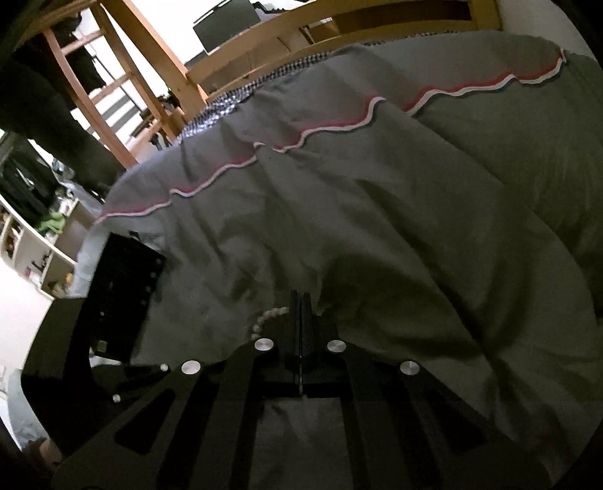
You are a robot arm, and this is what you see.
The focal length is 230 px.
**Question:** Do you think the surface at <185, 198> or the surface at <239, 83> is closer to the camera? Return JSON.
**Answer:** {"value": "surface at <185, 198>"}

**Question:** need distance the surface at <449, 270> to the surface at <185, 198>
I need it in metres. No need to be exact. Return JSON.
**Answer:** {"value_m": 0.34}

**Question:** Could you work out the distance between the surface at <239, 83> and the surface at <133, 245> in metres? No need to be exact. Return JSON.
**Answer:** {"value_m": 0.70}

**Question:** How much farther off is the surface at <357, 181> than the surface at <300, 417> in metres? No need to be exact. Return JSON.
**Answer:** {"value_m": 0.03}

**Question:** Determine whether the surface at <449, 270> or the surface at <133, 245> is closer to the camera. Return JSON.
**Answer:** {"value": "surface at <449, 270>"}

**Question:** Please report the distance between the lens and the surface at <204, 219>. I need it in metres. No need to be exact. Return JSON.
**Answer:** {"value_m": 0.26}

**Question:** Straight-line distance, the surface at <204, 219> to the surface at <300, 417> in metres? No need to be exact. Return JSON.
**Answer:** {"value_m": 0.23}

